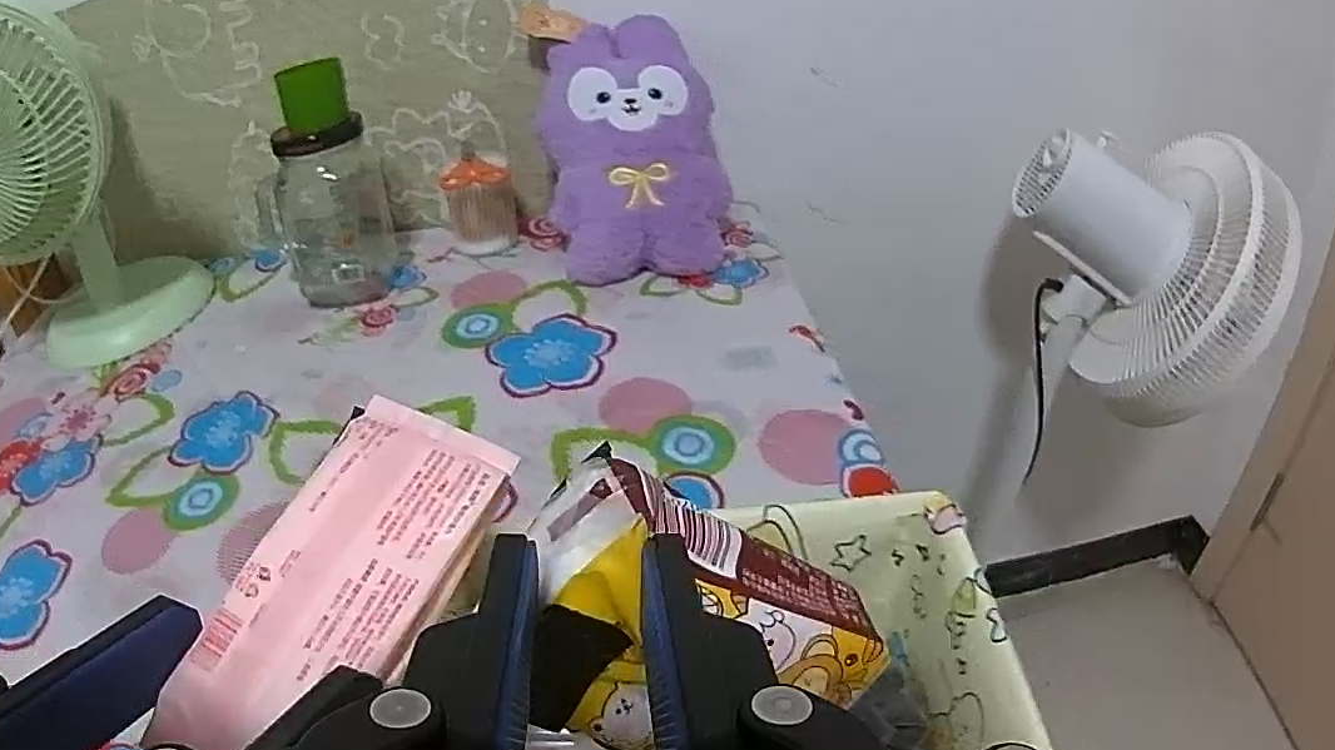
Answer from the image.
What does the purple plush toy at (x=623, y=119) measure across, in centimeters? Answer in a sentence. The width of the purple plush toy at (x=623, y=119) is 12.1 centimeters.
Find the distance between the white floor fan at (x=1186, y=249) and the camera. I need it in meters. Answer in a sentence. Along the camera's viewing axis, the white floor fan at (x=1186, y=249) is 0.504 meters out.
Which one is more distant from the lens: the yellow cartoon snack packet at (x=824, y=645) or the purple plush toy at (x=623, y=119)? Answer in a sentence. For the yellow cartoon snack packet at (x=824, y=645) versus the purple plush toy at (x=623, y=119), the deeper object is the purple plush toy.
